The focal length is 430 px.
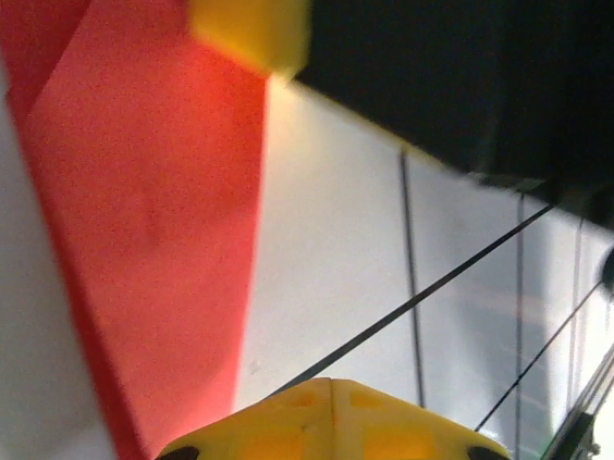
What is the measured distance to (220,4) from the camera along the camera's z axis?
0.273 feet

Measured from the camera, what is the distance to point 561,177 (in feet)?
0.247

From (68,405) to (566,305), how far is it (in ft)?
1.057

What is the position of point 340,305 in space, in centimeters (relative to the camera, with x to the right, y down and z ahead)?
(1.1, 2.5, 14.1)

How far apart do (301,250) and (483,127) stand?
0.227 feet

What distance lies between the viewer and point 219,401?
11.3 cm

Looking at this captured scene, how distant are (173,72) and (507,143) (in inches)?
2.75

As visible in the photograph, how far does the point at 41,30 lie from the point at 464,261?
0.567 ft

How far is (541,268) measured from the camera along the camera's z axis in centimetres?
26.1

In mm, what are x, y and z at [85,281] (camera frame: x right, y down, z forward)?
(-45, 10, 88)

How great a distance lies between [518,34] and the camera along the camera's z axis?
0.068 meters

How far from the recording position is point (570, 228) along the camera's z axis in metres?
0.288

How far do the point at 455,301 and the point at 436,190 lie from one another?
0.056 m

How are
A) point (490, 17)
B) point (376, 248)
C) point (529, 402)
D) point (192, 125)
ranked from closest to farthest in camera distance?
point (490, 17) < point (192, 125) < point (376, 248) < point (529, 402)

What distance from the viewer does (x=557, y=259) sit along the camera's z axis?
27.9 cm

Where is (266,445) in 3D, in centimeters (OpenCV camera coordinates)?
(-0.7, 3.7, 7.2)

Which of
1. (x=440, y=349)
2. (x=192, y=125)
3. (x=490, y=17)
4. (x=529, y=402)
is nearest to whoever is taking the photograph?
(x=490, y=17)

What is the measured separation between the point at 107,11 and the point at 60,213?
40 mm

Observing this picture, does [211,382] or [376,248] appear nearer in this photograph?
[211,382]

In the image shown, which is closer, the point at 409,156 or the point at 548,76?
the point at 548,76

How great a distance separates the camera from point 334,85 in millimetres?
71

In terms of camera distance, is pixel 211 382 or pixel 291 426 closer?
pixel 291 426

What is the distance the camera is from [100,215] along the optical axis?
89mm
